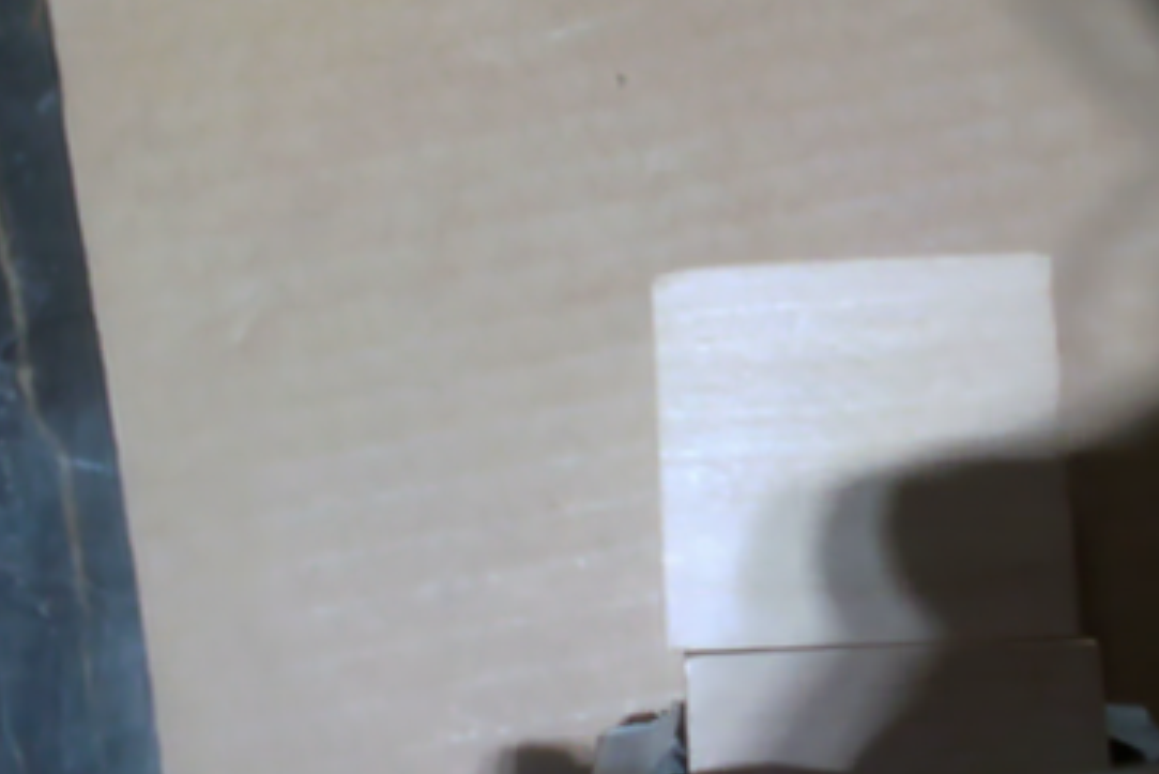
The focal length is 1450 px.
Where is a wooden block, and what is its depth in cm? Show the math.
Position in the image: (845, 367)
Edges: (856, 261), (871, 640)
Span in the image = √((871 - 856)² + (640 - 261)²) = 379 px
Real span ≈ 4.7 cm
Depth = focal length × real span / span in the image = 1450 × 4.7 / 379 = 18.0 cm
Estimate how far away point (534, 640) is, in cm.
22.7
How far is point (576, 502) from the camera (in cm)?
23.0
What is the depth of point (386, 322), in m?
0.238
